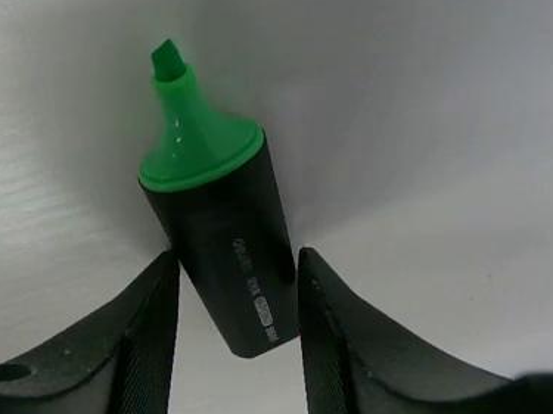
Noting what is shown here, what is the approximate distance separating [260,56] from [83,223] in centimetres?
5.6

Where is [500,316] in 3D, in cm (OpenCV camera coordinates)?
(8.2, 4.0, 22.0)

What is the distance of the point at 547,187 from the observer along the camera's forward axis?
17.4 centimetres

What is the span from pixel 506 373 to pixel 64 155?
0.710 ft

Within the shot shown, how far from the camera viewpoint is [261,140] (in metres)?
0.122

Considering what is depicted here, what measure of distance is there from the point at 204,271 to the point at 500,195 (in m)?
0.090

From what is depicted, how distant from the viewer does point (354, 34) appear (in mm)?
119

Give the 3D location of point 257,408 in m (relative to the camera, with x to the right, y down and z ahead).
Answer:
(-0.007, 0.075, 0.216)

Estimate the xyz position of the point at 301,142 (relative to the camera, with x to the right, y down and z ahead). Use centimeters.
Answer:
(0.6, -1.5, 13.5)

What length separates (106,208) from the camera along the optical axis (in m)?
0.131

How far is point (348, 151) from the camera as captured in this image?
0.141m

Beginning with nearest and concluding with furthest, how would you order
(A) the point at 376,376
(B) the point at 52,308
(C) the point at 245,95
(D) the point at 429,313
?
(A) the point at 376,376 < (C) the point at 245,95 < (B) the point at 52,308 < (D) the point at 429,313

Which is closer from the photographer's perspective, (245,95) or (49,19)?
(49,19)

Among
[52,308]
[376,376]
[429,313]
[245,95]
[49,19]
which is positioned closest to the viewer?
[376,376]

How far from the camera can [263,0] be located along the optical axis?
0.108 meters

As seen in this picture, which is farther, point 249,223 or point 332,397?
point 249,223

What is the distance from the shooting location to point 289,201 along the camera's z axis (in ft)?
0.482

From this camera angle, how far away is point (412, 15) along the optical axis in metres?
0.120

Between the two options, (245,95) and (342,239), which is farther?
(342,239)

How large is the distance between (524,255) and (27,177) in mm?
156

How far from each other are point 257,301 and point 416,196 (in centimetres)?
5.3

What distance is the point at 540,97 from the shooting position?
148mm

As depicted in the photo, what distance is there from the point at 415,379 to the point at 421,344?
0.019 meters
